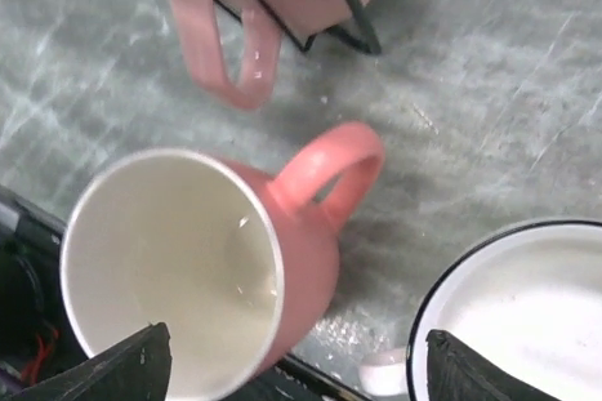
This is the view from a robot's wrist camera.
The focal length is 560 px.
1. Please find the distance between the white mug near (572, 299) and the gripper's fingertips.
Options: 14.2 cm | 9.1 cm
14.2 cm
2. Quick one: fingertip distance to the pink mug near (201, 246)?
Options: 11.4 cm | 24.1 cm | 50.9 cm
11.4 cm
